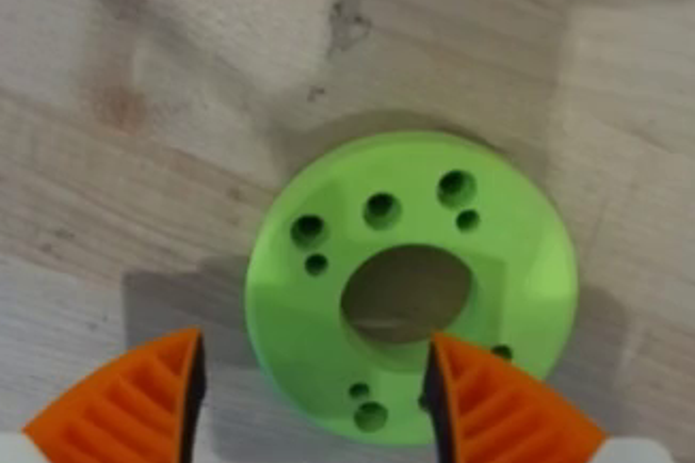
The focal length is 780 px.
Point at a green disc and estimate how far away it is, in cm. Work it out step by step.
Pixel: (410, 197)
Opposite edges: (263, 363), (546, 201)
Span in pixels = √((546 − 263)² + (363 − 201)²) = 326 px
True span ≈ 8.7 cm
Distance = focal length × true span ÷ span in pixels = 780 × 8.7 ÷ 326 = 20.8 cm
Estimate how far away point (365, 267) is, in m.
0.23
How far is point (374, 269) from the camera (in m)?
0.23
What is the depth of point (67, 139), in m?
0.21
